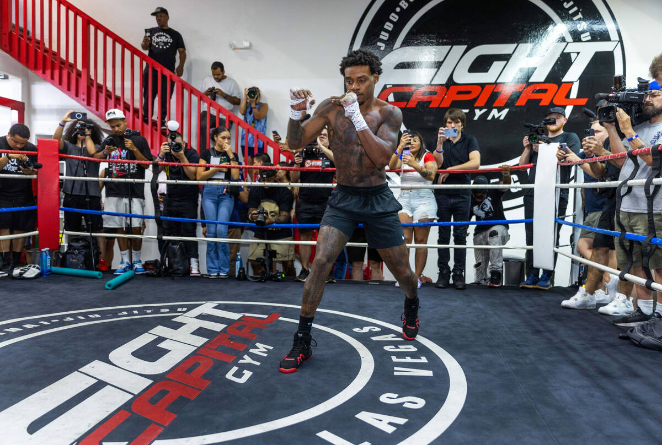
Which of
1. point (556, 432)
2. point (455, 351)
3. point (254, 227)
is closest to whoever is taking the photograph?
point (556, 432)

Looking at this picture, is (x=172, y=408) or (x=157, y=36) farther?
(x=157, y=36)

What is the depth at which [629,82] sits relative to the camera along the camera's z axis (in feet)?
17.6

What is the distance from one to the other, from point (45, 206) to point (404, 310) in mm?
3042

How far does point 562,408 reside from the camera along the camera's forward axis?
59.2 inches

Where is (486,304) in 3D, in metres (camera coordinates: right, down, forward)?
(1.02, 0.54, 2.97)

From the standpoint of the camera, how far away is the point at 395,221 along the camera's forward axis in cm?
212

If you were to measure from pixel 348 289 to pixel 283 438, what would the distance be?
2054 millimetres

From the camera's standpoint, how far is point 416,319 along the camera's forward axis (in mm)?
2236

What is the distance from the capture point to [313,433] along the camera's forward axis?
4.32ft

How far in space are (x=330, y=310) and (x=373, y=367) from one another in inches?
35.7

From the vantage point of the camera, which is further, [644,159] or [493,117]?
[493,117]

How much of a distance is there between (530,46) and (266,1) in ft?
11.2

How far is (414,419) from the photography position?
1.40 metres

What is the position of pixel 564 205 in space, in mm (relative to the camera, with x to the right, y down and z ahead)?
(1823, -136, 3553)

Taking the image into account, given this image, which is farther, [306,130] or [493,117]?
[493,117]

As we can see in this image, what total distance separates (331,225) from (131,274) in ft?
7.03

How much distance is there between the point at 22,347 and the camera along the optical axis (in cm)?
201

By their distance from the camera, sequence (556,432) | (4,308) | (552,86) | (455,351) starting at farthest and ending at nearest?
(552,86) > (4,308) > (455,351) > (556,432)

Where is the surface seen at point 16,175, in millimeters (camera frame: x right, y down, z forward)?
(-2411, -358, 3486)

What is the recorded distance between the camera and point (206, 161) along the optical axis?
4.25m

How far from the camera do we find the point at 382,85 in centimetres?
577

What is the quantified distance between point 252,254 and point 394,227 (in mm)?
2318
